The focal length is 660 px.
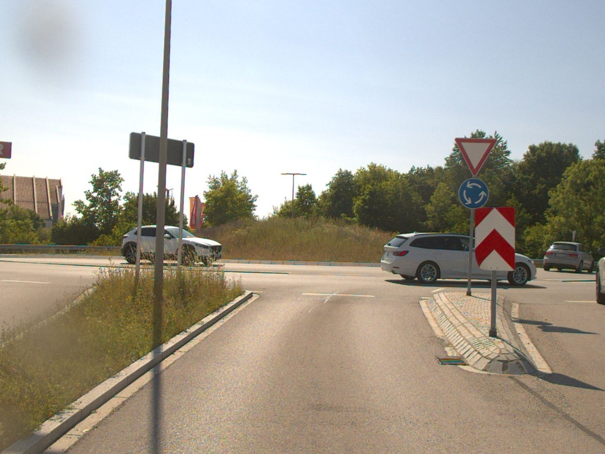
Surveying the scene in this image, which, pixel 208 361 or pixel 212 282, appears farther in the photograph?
pixel 212 282

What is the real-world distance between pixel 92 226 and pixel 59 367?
68670 mm

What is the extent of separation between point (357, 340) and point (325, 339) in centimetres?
46

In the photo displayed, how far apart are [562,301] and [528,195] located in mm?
64810

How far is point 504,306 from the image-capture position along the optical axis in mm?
12197

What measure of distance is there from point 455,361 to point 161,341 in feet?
11.3

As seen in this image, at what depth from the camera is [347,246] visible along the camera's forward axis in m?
35.6

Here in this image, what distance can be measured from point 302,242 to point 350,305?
24.2 m

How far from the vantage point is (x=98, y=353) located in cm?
709

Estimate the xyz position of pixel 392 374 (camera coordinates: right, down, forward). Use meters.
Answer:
(0.95, 1.49, 7.09)

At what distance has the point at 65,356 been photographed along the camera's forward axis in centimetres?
673

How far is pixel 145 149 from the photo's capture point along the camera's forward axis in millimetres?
13094

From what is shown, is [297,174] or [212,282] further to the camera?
[297,174]

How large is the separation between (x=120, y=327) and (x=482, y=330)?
4521 mm

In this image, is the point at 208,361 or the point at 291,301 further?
the point at 291,301

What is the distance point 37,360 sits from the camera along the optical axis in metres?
6.04

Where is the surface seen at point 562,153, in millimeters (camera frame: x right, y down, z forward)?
(30053, -8107, 77393)

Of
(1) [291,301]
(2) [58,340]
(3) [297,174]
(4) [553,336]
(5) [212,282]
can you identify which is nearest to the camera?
(2) [58,340]

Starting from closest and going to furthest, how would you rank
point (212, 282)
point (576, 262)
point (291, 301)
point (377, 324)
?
point (377, 324) → point (212, 282) → point (291, 301) → point (576, 262)

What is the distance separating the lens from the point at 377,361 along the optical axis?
25.1 ft

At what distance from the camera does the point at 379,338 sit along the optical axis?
30.0ft

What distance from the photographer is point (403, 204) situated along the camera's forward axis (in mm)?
80065

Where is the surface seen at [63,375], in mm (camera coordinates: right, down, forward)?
(-2143, 1267, 5922)
